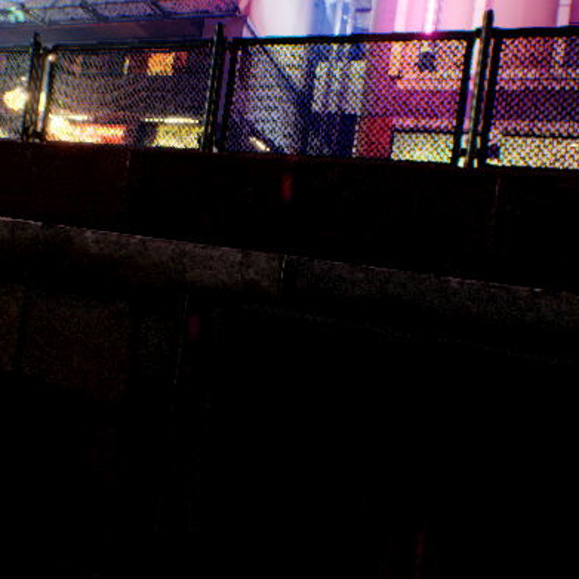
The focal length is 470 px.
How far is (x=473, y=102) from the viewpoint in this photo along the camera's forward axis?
3706 millimetres

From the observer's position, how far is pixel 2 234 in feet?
13.0

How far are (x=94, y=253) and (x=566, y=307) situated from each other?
10.8 feet

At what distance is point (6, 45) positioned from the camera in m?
17.7

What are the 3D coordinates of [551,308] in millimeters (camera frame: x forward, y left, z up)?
(2904, -1488, -88)

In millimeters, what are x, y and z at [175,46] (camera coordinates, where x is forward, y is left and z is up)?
(4568, 1184, 2510)

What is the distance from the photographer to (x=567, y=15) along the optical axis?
1204cm

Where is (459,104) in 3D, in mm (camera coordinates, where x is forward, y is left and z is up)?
(3921, -1381, 1546)

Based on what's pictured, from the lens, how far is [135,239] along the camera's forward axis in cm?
361

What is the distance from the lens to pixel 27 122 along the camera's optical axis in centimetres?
487

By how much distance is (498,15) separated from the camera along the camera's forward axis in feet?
41.7

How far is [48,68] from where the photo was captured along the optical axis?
17.2m

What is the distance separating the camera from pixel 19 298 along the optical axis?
4142 millimetres
